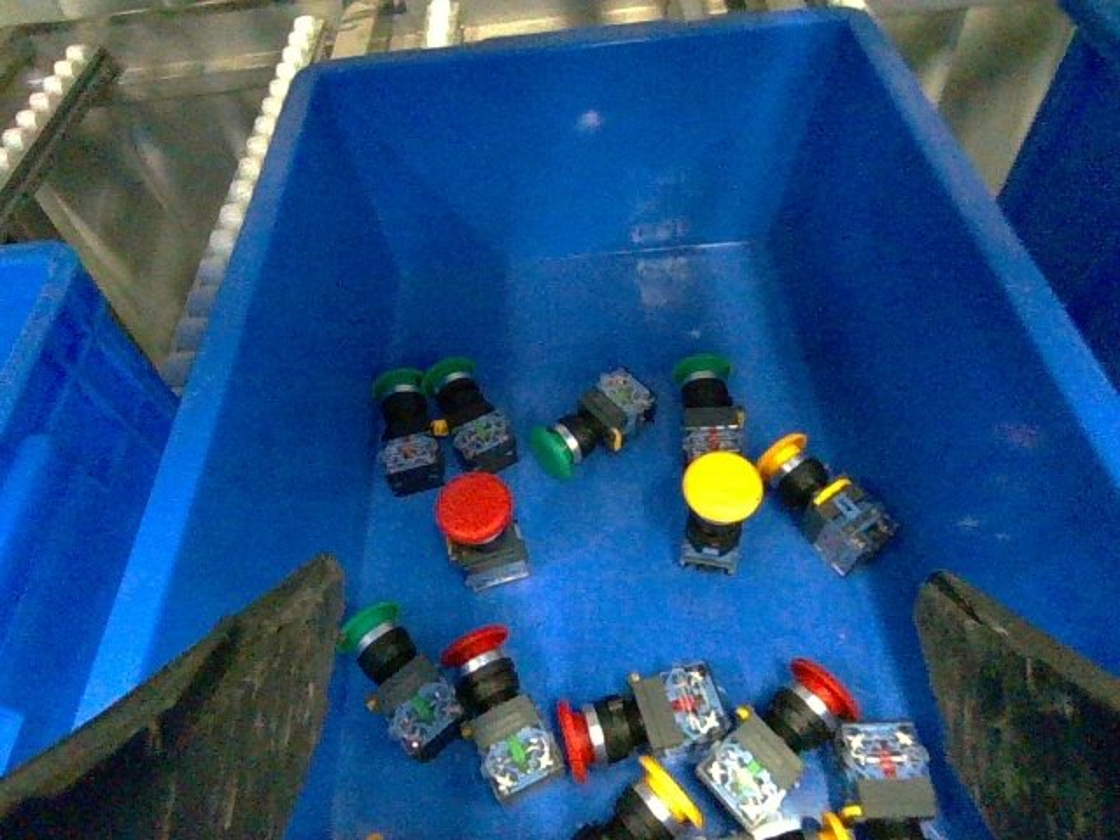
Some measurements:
**Would light from a torch held at the yellow cap @ (x=721, y=485) have to travel left or right across the picture to reach the red cap @ (x=476, y=503)?
(A) left
(B) right**
(A) left

**Which direction, left or right in the image, do you nudge the red cap @ (x=476, y=503) to move it nearer the yellow cap @ (x=721, y=485)?
(A) left
(B) right**
(B) right

**Is more or less of the smooth crate @ (x=375, y=258) found on the photo's right half than on its left half?
(A) more
(B) less**
(B) less

